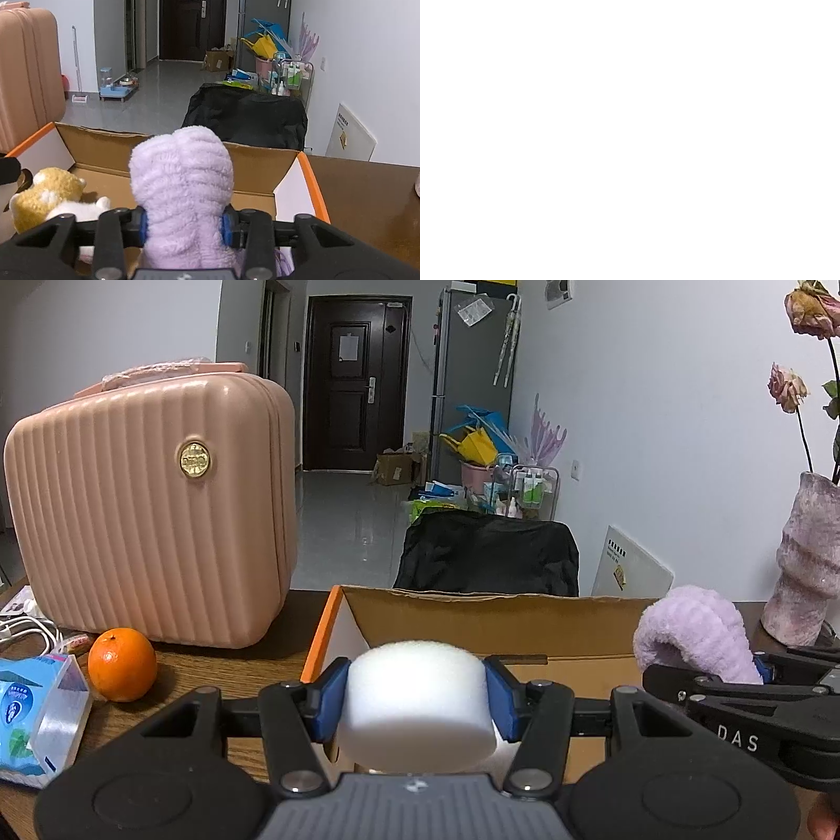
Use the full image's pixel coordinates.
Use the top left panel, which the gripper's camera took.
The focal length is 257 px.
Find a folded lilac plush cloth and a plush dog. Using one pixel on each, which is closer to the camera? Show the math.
Folded lilac plush cloth: at (182, 183), depth ≈ 10.7 cm
Plush dog: at (54, 196), depth ≈ 21.6 cm
Compare the depths: 10.7 < 21.6
Closer: folded lilac plush cloth
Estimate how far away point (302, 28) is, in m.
1.879
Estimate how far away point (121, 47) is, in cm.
308.1
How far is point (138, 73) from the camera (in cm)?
369.6
